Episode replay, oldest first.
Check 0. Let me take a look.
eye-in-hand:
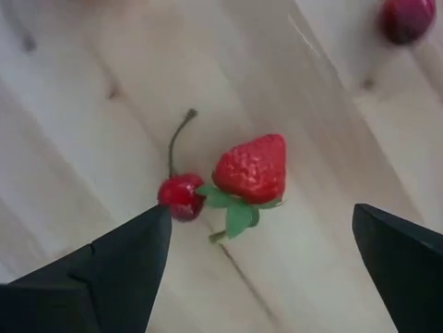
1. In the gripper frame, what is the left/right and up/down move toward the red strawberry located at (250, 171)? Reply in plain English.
The move is 0.7 centimetres to the left and 1.1 centimetres up.
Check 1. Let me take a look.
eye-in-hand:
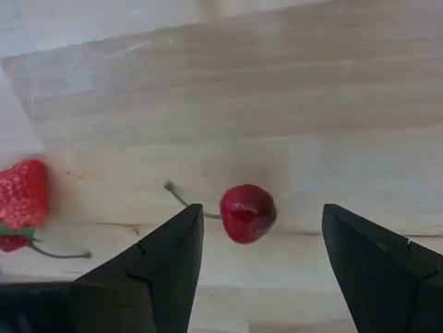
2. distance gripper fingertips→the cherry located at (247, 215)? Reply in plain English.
1.2 centimetres from the fingertips.
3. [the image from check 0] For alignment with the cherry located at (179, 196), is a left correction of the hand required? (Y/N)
Y.
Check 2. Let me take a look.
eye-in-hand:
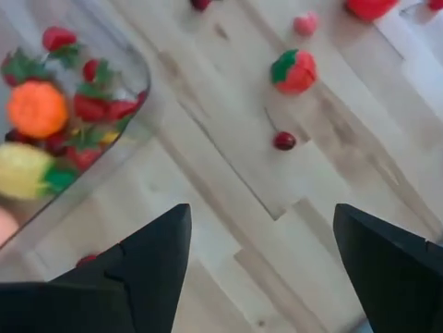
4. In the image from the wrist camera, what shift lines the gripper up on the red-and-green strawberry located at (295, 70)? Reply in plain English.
Just 4.1 centimetres to the right and 3.9 centimetres up.
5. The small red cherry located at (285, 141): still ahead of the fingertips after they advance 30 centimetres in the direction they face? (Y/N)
N.
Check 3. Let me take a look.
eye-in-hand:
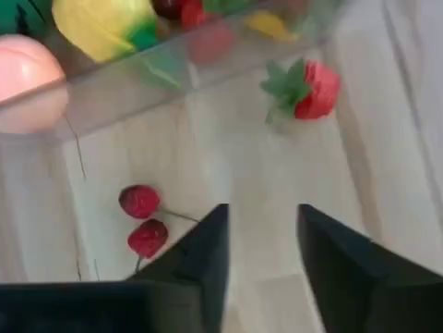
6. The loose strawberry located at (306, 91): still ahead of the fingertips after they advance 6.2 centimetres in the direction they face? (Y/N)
Y.
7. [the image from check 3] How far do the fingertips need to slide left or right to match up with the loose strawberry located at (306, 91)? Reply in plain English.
Just about 2.7 centimetres to the right.
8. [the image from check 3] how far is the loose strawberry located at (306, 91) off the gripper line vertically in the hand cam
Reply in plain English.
Target offset 3.5 centimetres up.
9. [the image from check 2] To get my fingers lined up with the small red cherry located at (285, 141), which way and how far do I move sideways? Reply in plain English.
That's 3.5 centimetres to the right.
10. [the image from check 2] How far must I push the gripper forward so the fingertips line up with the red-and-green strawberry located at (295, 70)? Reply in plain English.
About 21.1 centimetres, forward only.
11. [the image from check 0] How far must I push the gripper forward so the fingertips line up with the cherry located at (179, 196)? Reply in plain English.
Close to 2.5 centimetres.
